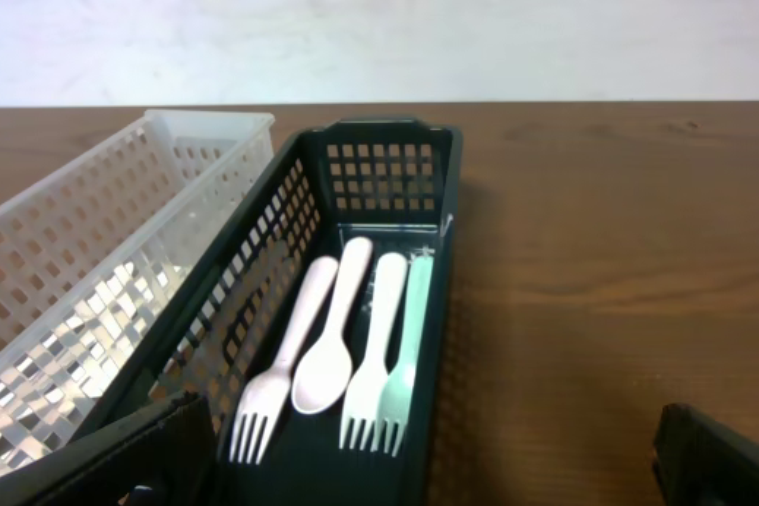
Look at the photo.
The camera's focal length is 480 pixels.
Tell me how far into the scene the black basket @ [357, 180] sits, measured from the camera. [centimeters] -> 37.5 cm.
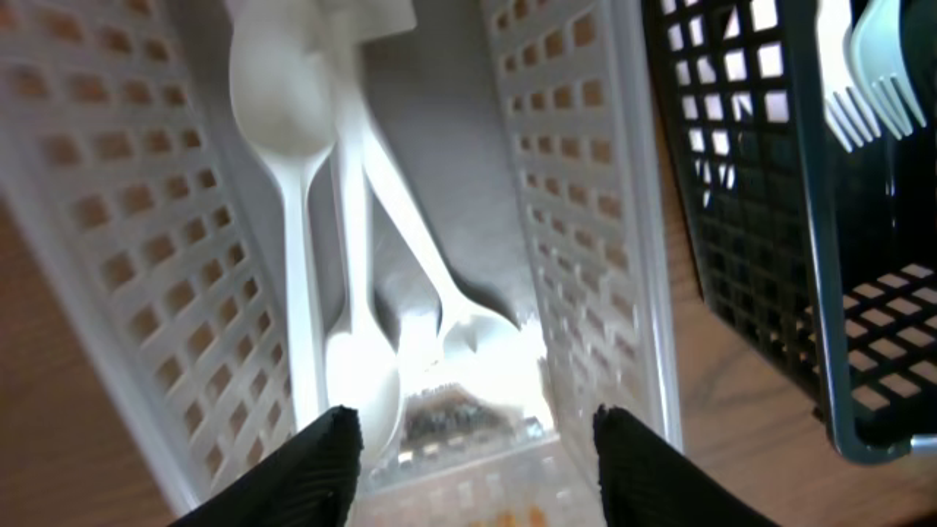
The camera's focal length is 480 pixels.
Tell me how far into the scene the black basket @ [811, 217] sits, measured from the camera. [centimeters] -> 12.0 cm.
